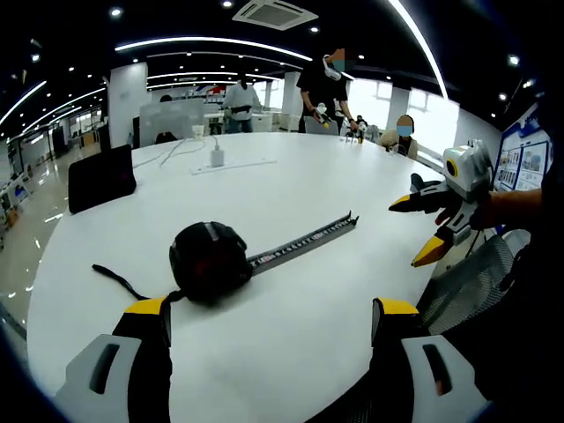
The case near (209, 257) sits 16.3 cm from the camera.
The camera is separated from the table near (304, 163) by 68.1 cm.
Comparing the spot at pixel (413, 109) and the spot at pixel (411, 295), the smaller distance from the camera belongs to the spot at pixel (411, 295).
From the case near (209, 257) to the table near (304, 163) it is 59.3 cm.
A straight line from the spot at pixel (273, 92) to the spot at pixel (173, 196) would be 676.9 cm long.
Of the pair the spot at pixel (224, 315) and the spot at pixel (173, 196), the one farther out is the spot at pixel (173, 196).
